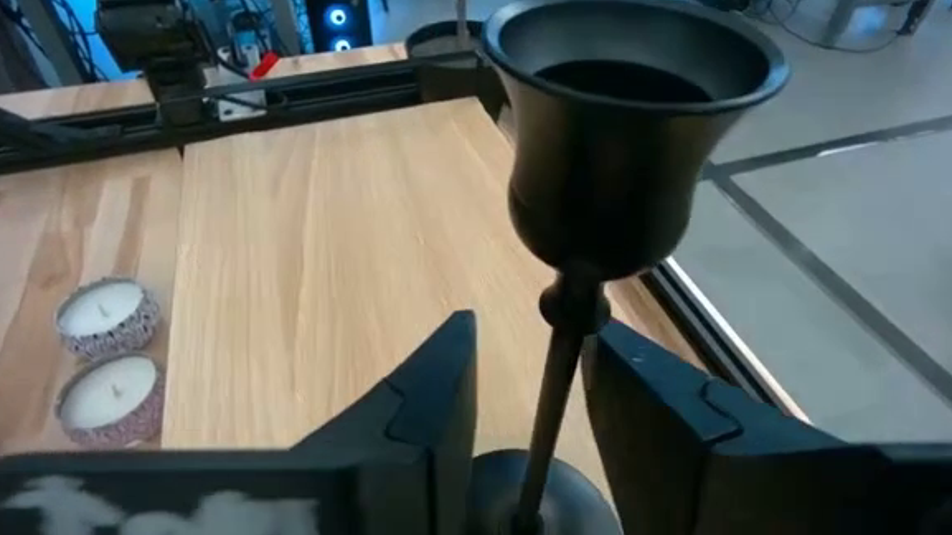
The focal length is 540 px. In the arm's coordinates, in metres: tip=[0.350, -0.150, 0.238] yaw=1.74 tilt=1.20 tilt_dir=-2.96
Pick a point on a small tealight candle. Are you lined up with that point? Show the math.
Small tealight candle: pixel (108, 314)
Where the gripper would land if it went straight down: (528, 502)
Error right in the image ≈ -0.284 m
Error up in the image ≈ 0.179 m
Image right, in the arm's axes = (cos(yaw), sin(yaw)) = (cos(1.74), sin(1.74)) = (-0.168, 0.986)
Image up, in the arm's axes = (-sin(yaw), cos(yaw)) = (-0.986, -0.168)
Move = error right × image right + error up × image up = -0.284 × (-0.168, 0.986) + 0.179 × (-0.986, -0.168) = (-0.129, -0.310) m
New position = tip + move = (0.350, -0.150) + (-0.129, -0.310) = (0.221, -0.460) m
Distance to move = √((-0.129)² + (-0.310)²) = 0.336 m
Lined up (within 0.02 m)? 0.336 ≥ 0.02, so no
